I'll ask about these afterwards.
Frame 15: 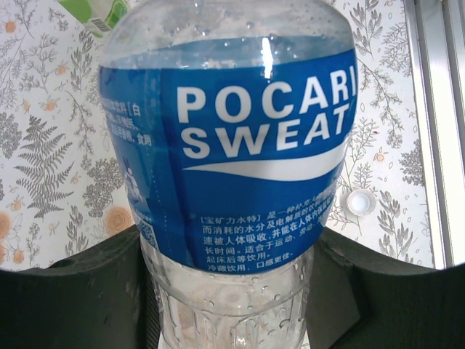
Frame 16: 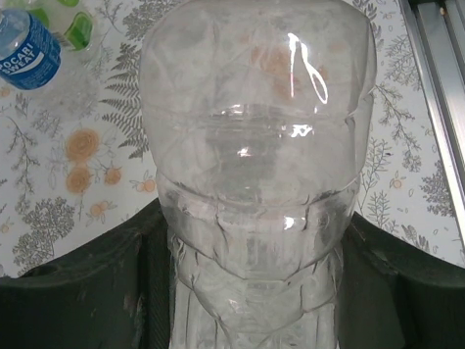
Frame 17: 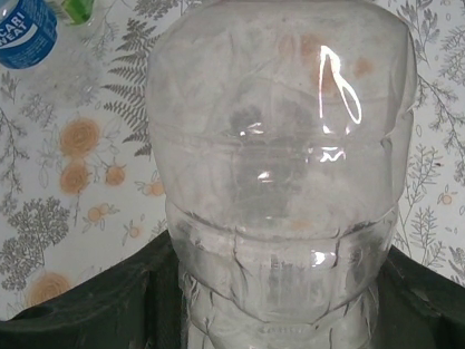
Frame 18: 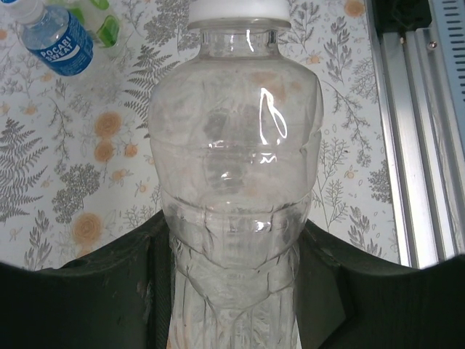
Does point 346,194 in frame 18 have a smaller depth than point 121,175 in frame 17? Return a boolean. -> True
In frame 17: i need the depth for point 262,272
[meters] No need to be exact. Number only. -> 0.08
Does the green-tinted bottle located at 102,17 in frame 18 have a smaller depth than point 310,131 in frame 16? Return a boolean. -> False
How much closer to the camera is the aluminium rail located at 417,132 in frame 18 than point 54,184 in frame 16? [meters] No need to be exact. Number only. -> 0.07
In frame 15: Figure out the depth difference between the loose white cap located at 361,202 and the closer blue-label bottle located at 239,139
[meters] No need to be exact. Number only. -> 0.27
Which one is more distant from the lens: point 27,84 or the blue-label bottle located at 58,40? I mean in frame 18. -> point 27,84
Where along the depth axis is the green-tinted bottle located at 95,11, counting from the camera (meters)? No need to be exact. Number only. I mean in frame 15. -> 0.34
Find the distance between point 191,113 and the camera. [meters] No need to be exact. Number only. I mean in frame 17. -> 0.08
